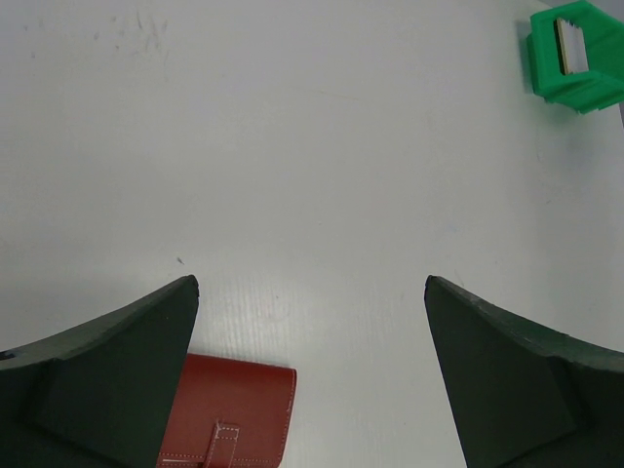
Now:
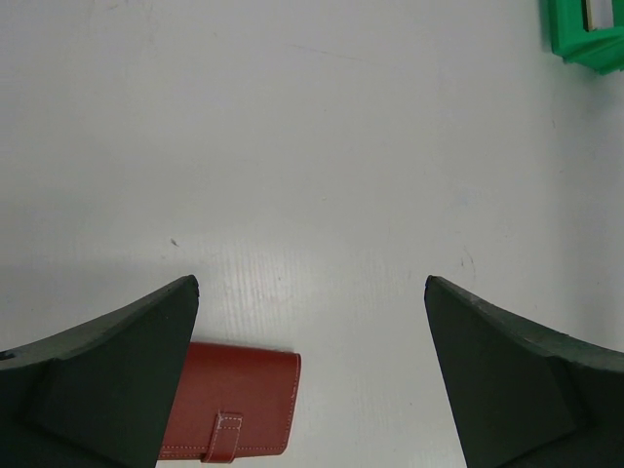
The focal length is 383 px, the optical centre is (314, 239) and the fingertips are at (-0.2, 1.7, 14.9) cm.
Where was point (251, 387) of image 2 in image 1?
[248, 399]
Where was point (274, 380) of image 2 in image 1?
[270, 393]
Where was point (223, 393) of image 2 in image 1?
[221, 404]
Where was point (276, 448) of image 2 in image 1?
[271, 461]
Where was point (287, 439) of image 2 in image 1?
[282, 452]
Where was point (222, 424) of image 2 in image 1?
[220, 434]
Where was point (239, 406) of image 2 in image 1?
[236, 417]
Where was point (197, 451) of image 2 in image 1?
[195, 461]
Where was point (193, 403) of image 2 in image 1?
[193, 412]
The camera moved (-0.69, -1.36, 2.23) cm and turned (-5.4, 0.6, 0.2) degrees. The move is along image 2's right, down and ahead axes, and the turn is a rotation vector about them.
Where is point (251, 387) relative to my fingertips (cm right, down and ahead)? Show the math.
Same point in image 1: (248, 399)
Lens distortion: small
Without the rotation = (248, 399) rotated by (5.4, -0.6, -0.2) degrees = (247, 359)
Shift in y = 359 - 387 = -28 px
Pixels from centre = 359 - 239 = 120 px
Depth = (focal length * move down - pixels from centre * move ahead) / shift = (383 * (-1.36) - 120 * 2.23) / (-28) = (-520.88 - 267.6) / (-28) = -788.48 / (-28) = 28.2 cm
Right of the camera = (x - centre x) * depth / focal length = (251 - 314) * 28.2 / 383 = -4.6 cm
Down from the camera = (y - centre y) * depth / focal length = (387 - 239) * 28.2 / 383 = 10.9 cm
Offset = (right, down, depth) - fingertips = (-4.6, 10.9, 28.2) - (-0.2, 1.7, 14.9) = (-4.4, 9.2, 13.3) cm
If I closed now, would that point be between the fingertips? no
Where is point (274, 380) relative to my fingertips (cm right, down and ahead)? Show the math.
Same point in image 1: (270, 393)
Lens distortion: small
Without the rotation = (270, 393) rotated by (5.4, -0.6, -0.2) degrees = (268, 353)
Shift in y = 353 - 380 = -27 px
Pixels from centre = 353 - 239 = 114 px
Depth = (focal length * move down - pixels from centre * move ahead) / shift = (383 * (-1.36) - 114 * 2.23) / (-27) = (-520.88 - 254.22) / (-27) = -775.1 / (-27) = 28.7 cm
Right of the camera = (x - centre x) * depth / focal length = (274 - 314) * 28.7 / 383 = -3.0 cm
Down from the camera = (y - centre y) * depth / focal length = (380 - 239) * 28.7 / 383 = 10.6 cm
Offset = (right, down, depth) - fingertips = (-3.0, 10.6, 28.7) - (-0.2, 1.7, 14.9) = (-2.8, 8.9, 13.8) cm
If I closed now, would that point be between the fingertips? no
